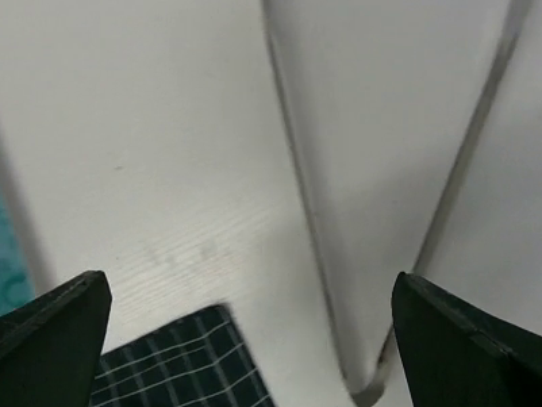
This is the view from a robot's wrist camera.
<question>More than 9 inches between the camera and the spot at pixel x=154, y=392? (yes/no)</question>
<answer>yes</answer>
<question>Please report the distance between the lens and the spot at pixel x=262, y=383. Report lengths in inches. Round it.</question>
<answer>12 inches</answer>
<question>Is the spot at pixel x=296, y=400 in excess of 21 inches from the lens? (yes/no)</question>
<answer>no</answer>
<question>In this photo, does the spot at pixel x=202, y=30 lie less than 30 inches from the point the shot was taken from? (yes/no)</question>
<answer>yes</answer>
